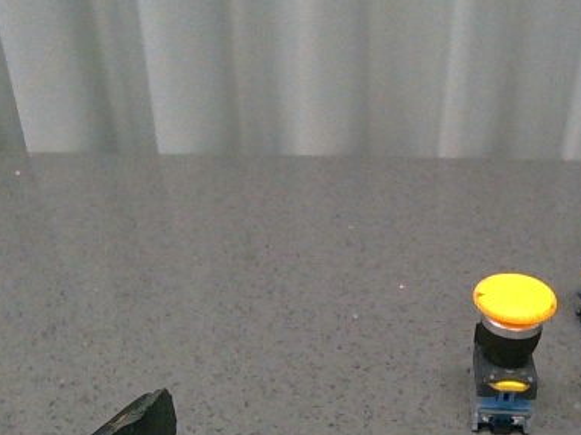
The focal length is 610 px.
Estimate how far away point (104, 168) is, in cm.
65.9
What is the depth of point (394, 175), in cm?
64.4
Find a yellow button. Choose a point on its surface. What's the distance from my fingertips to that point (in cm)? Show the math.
Where the fingertips would meet: at (421, 387), depth ≈ 10.2 cm
Yellow button: at (510, 298), depth ≈ 28.0 cm
Forward = object depth − fingertip depth = 28.0 − 10.2 = 17.8 cm
Right of the fingertips ≈ 5.9 cm
Down from the fingertips ≈ -0.8 cm
Distance = √(forward² + right² + down²) = √(17.8² + 5.9² + (-0.8)²) = 18.8 cm
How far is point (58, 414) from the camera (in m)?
0.315
